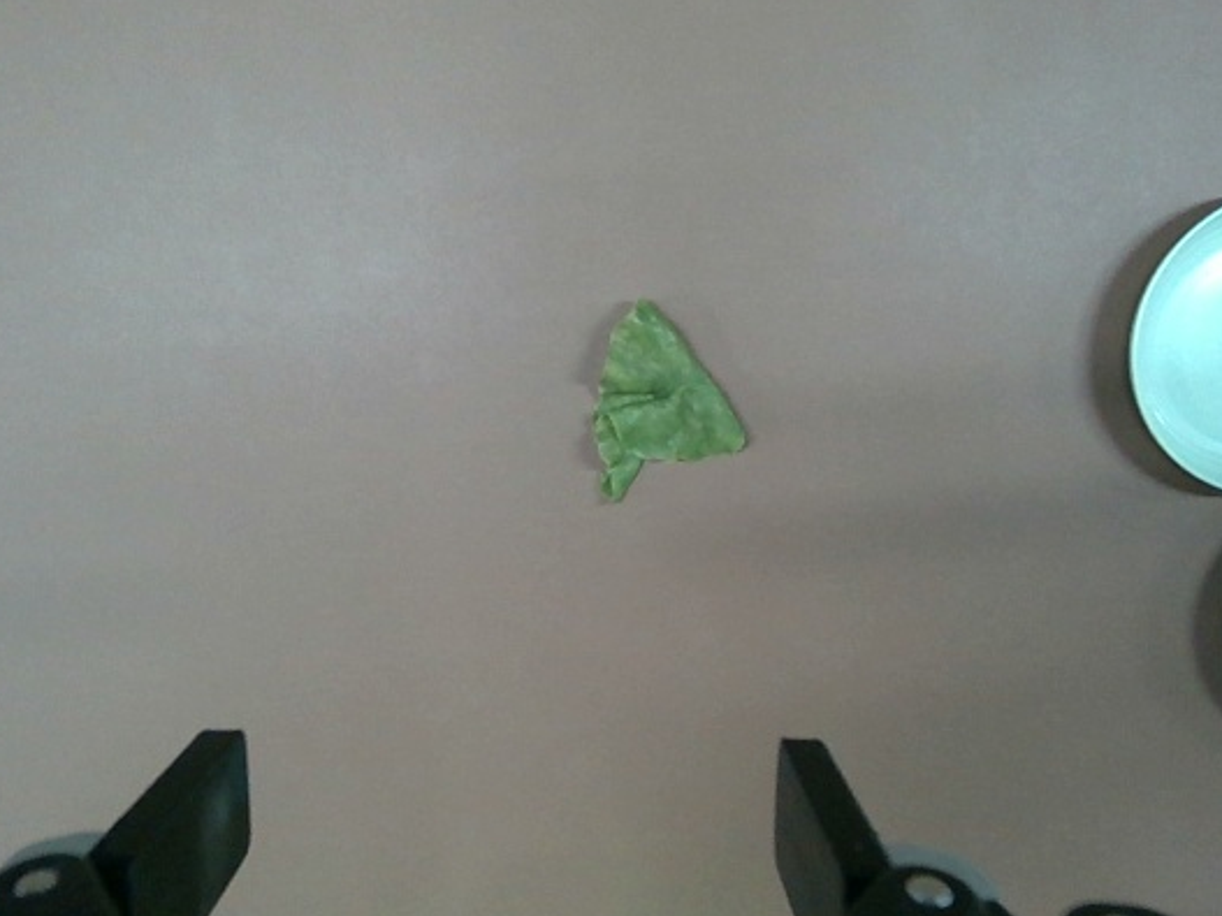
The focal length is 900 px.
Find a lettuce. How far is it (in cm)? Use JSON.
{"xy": [662, 404], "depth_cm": 58.6}
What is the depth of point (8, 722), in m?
0.65
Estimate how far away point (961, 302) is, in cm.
58.7
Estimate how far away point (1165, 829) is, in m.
0.64
